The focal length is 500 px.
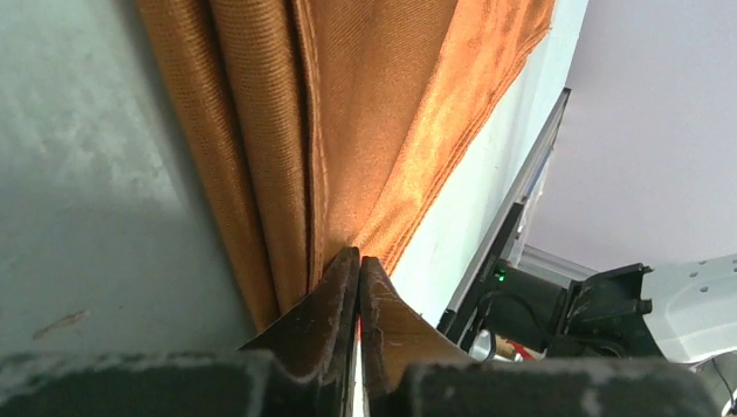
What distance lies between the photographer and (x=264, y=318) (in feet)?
0.377

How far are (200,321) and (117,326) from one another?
0.069 ft

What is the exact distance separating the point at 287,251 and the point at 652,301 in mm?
359

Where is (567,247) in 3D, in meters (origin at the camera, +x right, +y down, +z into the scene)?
(0.302, 0.058, 0.767)

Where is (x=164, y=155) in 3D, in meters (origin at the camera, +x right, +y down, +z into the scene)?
(-0.031, -0.008, 0.075)

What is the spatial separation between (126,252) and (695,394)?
0.072 meters

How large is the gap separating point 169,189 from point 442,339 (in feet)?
0.168

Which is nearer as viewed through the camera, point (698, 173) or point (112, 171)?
point (112, 171)

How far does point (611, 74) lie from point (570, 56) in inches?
3.76

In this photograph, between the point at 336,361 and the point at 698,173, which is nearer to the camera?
the point at 336,361

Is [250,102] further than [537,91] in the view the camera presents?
No

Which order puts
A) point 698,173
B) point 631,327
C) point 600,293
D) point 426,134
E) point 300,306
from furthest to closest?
point 698,173
point 600,293
point 631,327
point 426,134
point 300,306

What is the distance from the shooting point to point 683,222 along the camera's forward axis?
65.7cm

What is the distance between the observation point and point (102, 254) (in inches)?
2.79

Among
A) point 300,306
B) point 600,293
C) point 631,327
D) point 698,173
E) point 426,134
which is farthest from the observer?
point 698,173

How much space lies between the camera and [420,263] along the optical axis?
0.814 feet

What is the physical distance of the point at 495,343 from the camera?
1.487 feet

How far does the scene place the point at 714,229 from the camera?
25.25 inches

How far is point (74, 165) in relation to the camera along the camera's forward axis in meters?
0.062

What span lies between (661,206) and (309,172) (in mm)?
680

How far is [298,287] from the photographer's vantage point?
11.6cm

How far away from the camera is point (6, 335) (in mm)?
61

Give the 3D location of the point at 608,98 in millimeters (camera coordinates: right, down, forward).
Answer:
(292, -134, 613)
